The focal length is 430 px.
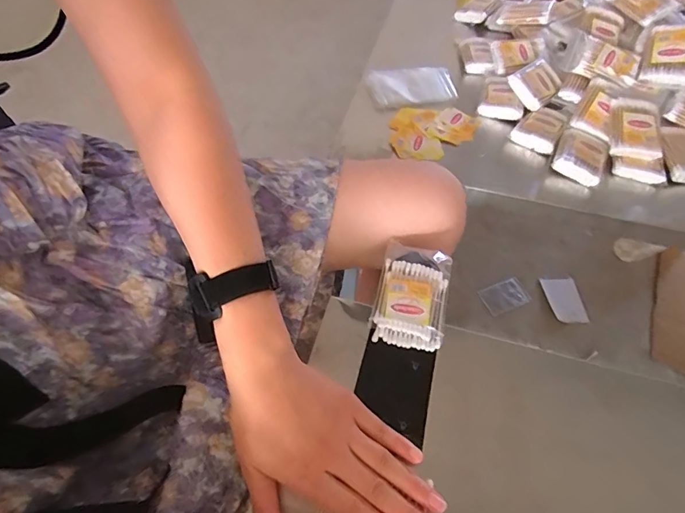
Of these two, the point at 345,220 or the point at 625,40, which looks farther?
the point at 625,40

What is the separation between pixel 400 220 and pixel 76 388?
325 mm

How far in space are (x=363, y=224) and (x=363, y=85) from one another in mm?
274

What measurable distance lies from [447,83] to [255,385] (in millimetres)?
501

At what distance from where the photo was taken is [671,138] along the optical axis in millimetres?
518

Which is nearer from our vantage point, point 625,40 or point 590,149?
point 590,149

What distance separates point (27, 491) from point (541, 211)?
1.083 m

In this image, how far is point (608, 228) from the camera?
3.292 feet

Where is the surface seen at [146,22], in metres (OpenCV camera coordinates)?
(-0.119, -0.143, 0.262)

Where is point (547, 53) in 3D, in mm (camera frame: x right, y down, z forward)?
(290, -287, 604)

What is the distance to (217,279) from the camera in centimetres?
30.4

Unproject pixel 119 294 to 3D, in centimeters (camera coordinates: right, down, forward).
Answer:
(-18.1, 3.0, 34.6)

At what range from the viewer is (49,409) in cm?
34.7

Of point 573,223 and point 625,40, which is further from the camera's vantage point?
point 573,223

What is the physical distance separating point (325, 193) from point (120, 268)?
18.8cm

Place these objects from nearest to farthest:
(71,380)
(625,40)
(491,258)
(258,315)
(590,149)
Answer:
1. (258,315)
2. (71,380)
3. (590,149)
4. (625,40)
5. (491,258)

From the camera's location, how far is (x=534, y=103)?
0.550 meters

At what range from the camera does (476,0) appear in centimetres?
72.2

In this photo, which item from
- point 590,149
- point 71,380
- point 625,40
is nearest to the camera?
point 71,380

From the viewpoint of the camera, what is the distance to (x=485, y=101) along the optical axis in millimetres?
565

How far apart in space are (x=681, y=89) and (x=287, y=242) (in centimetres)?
52.6

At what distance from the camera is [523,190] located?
500 mm

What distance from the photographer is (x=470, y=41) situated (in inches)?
26.53
